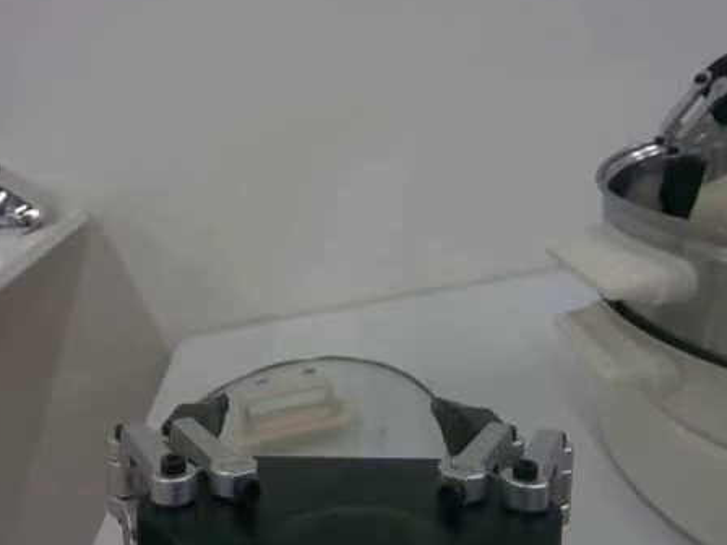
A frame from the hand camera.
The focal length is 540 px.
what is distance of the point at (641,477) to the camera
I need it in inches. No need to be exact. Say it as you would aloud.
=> fifteen inches
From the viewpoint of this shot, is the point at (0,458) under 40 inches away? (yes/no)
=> yes
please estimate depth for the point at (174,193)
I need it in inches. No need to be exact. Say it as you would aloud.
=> twenty-six inches
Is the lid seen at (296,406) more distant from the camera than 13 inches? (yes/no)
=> yes
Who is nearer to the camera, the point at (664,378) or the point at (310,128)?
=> the point at (664,378)
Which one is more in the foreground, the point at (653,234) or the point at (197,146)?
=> the point at (653,234)
